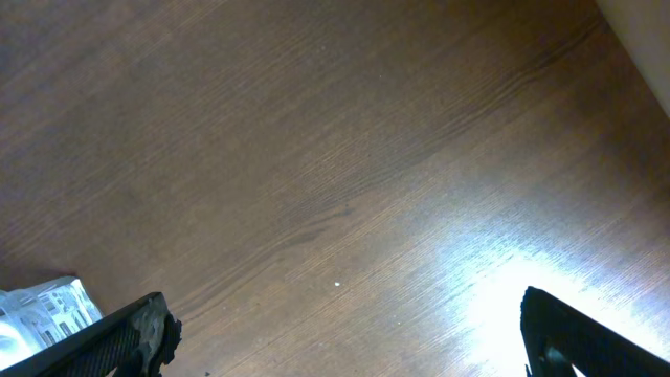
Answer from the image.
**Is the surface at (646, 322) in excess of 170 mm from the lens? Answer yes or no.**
yes

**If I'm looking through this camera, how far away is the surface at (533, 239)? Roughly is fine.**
The range from the camera to the surface at (533, 239) is 391 mm.

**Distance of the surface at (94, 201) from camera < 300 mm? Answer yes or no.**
no

